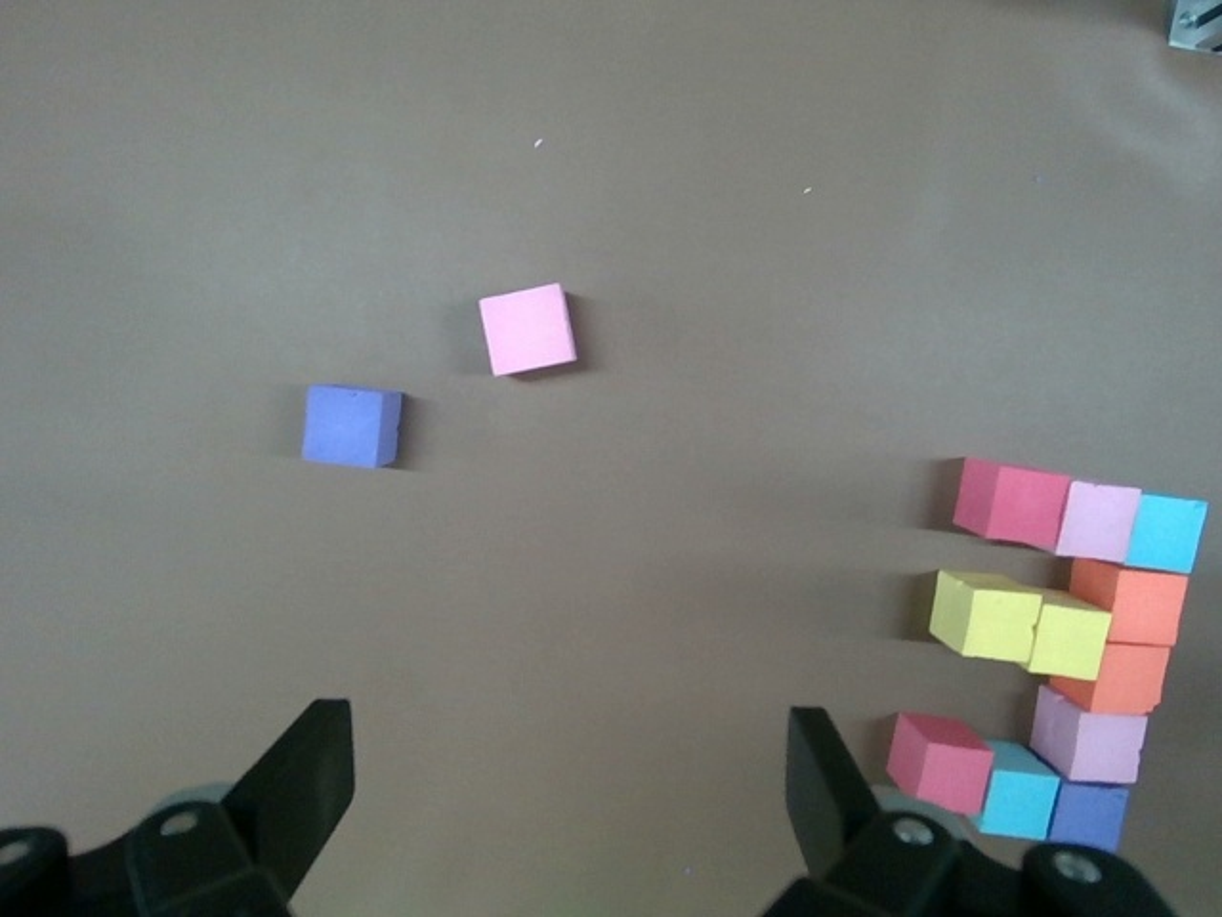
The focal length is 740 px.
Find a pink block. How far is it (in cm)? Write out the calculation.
Location: (1007, 501)
Edge pixels: (1003, 539), (1018, 466)
Size in pixels = sqrt((1018 - 1003)^2 + (539 - 466)^2) = 75 px
Physical size: about 6.0 cm
Distance = focal length * physical size / size in pixels = 740 * 6.0 / 75 = 59.2 cm
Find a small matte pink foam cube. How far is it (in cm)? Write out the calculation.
Location: (940, 763)
Edge pixels: (931, 801), (949, 718)
Size in pixels = sqrt((949 - 931)^2 + (801 - 718)^2) = 85 px
Physical size: about 7.6 cm
Distance = focal length * physical size / size in pixels = 740 * 7.6 / 85 = 66.2 cm
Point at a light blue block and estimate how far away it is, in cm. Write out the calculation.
Location: (350, 421)
Edge pixels: (306, 422), (397, 431)
Size in pixels = sqrt((397 - 306)^2 + (431 - 422)^2) = 91 px
Physical size: about 7.0 cm
Distance = focal length * physical size / size in pixels = 740 * 7.0 / 91 = 56.9 cm
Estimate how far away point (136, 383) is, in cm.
62.4
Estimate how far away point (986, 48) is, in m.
0.608
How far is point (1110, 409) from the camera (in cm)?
65.0
